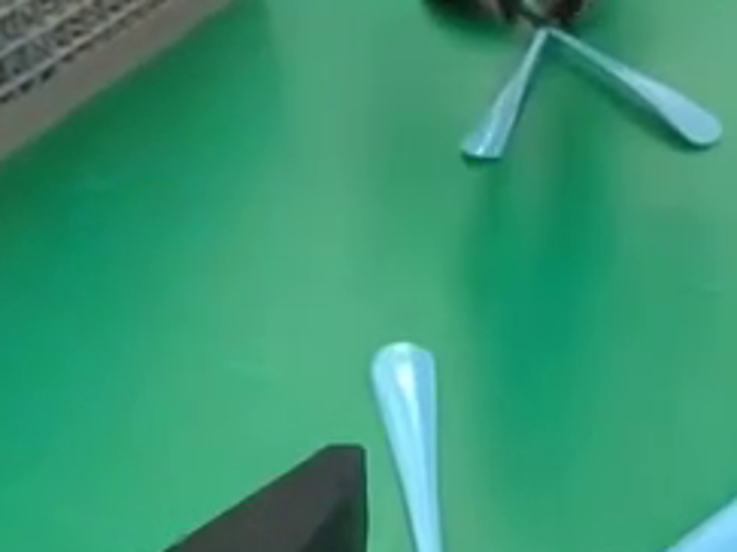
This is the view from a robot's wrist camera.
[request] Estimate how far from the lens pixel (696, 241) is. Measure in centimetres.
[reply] 35.8 centimetres
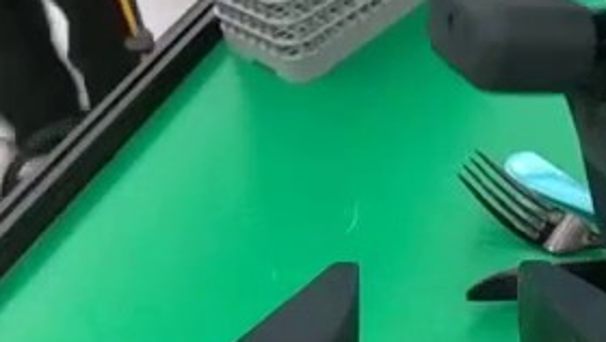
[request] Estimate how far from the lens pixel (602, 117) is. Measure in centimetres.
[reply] 25.2 centimetres
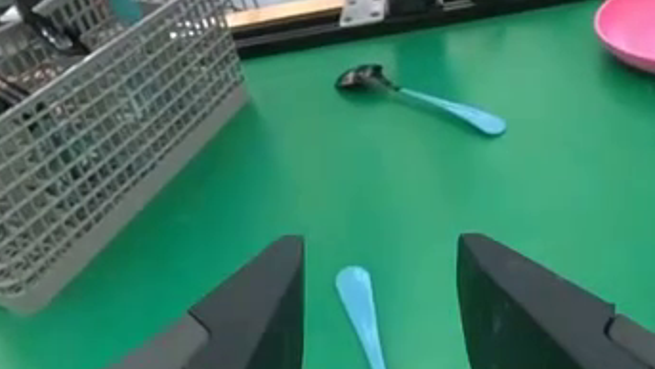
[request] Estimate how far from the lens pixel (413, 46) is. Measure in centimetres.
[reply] 63.7 centimetres
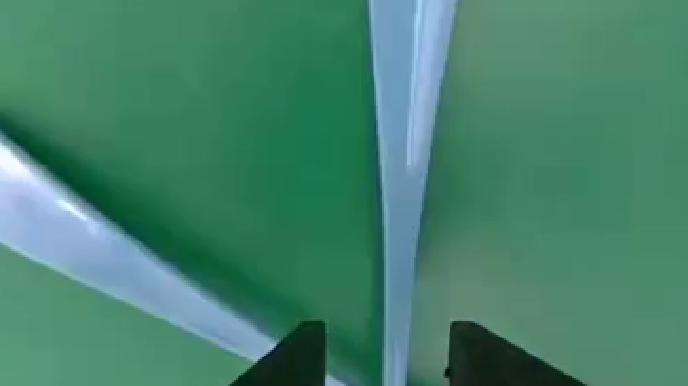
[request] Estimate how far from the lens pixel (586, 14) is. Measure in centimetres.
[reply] 11.3 centimetres
